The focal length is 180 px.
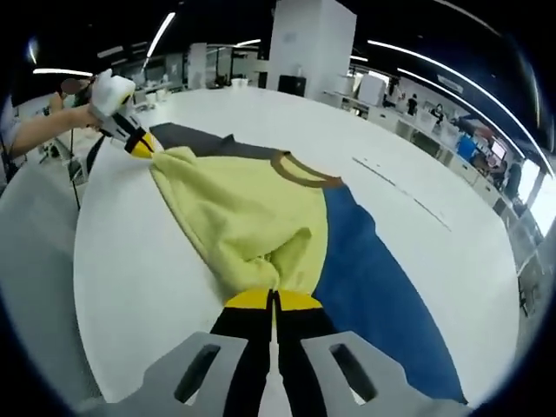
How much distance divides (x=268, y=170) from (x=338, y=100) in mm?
3107

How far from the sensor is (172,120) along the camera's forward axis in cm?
53.7

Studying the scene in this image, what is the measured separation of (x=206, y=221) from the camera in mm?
211

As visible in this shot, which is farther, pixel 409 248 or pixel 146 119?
pixel 146 119

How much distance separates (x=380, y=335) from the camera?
0.123 metres

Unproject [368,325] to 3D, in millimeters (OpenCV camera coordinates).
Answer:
(89, 110, 132)

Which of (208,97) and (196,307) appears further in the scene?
(208,97)

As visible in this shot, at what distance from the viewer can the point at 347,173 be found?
341 mm

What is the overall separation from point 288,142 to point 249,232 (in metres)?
0.300

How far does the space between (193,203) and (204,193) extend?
0.076 feet

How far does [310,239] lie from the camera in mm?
205

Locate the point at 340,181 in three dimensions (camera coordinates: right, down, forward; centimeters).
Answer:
(11.2, -4.8, 29.9)

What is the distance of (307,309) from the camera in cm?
8.3

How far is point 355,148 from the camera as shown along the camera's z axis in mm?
457

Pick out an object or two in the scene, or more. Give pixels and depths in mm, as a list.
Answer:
- brown collar (300, 169): 321 mm
- white table (139, 287): 137 mm

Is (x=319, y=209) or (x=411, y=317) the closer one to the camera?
(x=411, y=317)

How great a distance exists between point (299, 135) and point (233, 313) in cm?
46.4

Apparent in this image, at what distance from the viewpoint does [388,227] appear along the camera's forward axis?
9.39 inches
